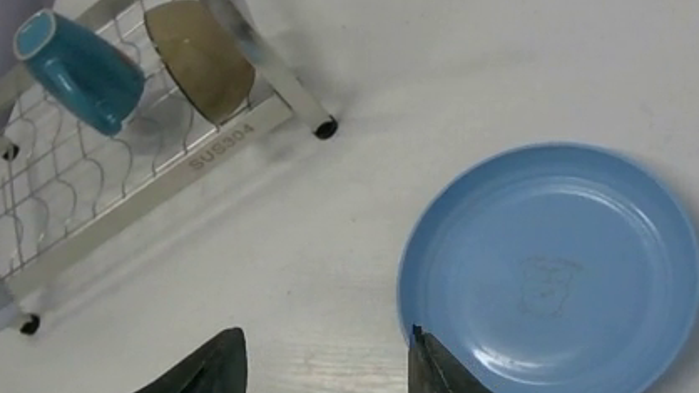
Toward the blue mug, does the dish rack @ column 54, row 184 need to move up or down in the image?
=> up
Quick one: the blue mug narrower than 4 cm?
=> nope
Considering only horizontal position, should the dish rack @ column 54, row 184 be moved right or left to be centred in the frame?
=> right
